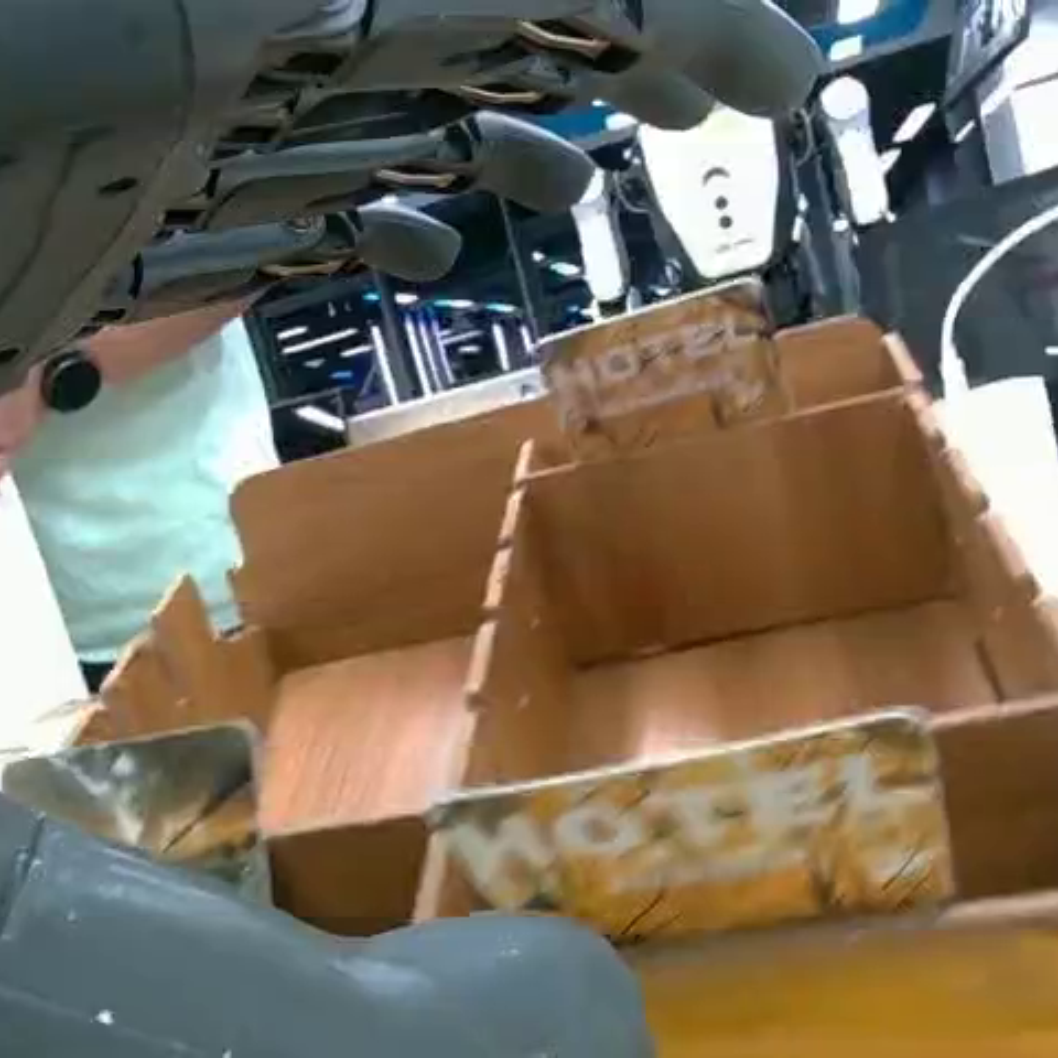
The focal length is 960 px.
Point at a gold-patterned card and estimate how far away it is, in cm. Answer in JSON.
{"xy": [664, 373], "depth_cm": 21.8}
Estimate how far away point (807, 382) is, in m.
0.239
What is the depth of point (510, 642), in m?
0.198
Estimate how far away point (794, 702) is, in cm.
20.7
